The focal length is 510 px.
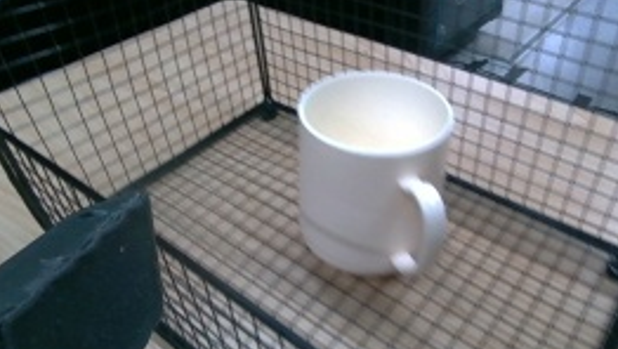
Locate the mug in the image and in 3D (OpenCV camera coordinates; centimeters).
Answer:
(373, 170), at (3.1, -0.2, 23.8)

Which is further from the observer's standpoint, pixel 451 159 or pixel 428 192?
pixel 451 159

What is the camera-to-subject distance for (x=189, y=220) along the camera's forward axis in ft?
1.172

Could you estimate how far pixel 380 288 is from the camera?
0.296 m

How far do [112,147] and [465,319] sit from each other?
1.031 feet

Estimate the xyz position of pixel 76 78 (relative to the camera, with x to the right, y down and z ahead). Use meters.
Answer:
(-0.231, -0.096, 0.542)

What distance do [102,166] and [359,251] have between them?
236 millimetres

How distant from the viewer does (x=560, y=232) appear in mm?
316

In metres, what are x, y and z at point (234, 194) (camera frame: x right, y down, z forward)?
(-0.052, 0.014, 0.373)

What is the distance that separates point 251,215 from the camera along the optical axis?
35.5 cm

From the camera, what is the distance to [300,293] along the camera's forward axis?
0.986 feet

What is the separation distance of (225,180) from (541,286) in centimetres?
22.9

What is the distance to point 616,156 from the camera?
0.367 m

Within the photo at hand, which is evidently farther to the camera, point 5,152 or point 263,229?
point 263,229

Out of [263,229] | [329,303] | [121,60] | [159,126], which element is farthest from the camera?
[121,60]

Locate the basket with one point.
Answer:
(81,24)

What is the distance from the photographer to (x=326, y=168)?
9.84 inches

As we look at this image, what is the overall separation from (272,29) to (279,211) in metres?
0.309

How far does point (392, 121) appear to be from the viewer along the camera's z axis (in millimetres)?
301
